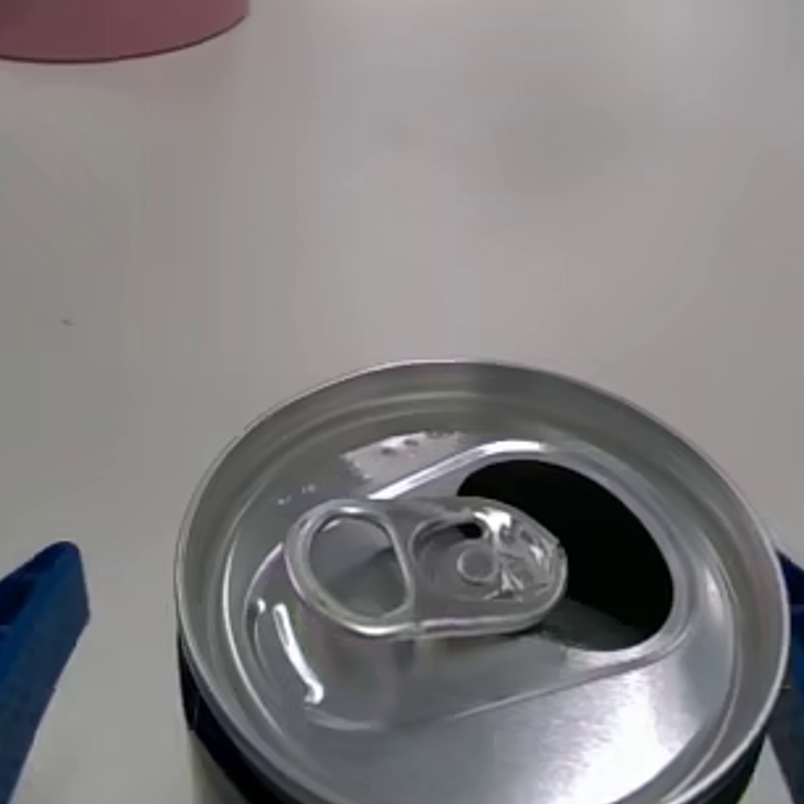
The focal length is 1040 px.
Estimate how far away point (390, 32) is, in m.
0.483
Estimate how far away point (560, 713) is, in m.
0.080
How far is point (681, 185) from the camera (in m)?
0.373
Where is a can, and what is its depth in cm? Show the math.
Position in the image: (479, 663)
Opposite edges: (190, 735), (763, 735)
Apparent size = 763 - 190 = 573 px
Actual size: about 4.5 cm
Depth = focal length * actual size / apparent size = 1040 * 4.5 / 573 = 8.2 cm
